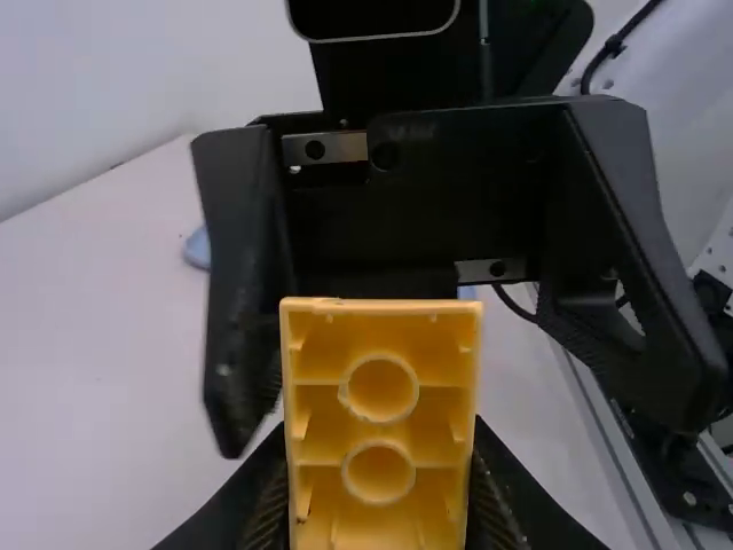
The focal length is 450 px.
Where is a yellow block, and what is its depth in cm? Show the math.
Location: (380, 372)
Edge pixels: (285, 423), (473, 423)
Size in pixels = 473 − 285 = 188 px
Physical size ≈ 3.2 cm
Distance = focal length × physical size / size in pixels = 450 × 3.2 / 188 = 7.7 cm
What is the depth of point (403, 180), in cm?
12.7
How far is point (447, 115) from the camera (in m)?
0.118
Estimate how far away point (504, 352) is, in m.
0.562
